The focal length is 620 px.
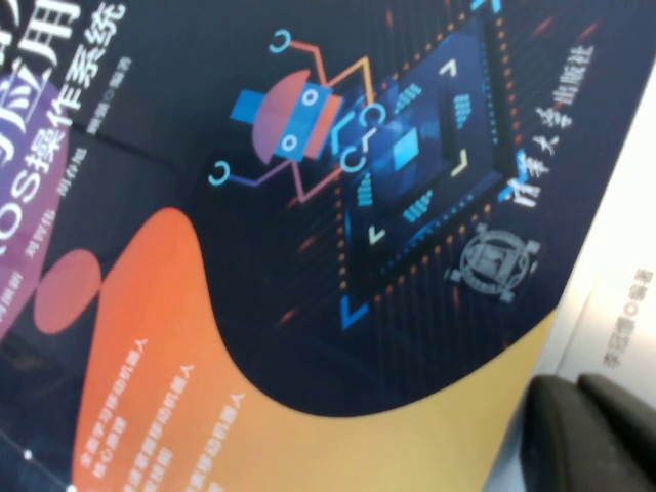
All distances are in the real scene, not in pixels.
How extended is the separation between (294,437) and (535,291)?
0.200 ft

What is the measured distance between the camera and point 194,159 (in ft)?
0.541

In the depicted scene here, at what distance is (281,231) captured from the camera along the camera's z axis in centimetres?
15.0

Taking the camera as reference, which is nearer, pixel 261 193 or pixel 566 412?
pixel 566 412

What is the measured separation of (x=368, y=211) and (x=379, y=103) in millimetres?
26

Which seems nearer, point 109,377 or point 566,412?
point 566,412

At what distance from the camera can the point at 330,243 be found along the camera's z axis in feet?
0.472

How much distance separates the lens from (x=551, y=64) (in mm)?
131

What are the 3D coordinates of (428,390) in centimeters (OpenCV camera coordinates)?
(2.1, 2.7, 12.9)

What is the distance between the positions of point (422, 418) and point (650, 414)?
0.043 meters

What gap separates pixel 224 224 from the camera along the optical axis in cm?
15.7

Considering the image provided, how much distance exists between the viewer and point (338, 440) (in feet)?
0.443

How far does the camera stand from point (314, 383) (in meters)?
0.140

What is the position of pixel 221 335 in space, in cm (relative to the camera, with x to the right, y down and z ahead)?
(-2.6, 1.9, 15.2)

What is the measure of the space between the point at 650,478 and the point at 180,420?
0.105 metres

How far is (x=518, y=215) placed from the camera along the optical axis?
0.420ft

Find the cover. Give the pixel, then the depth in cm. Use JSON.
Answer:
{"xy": [309, 257], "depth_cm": 14.6}
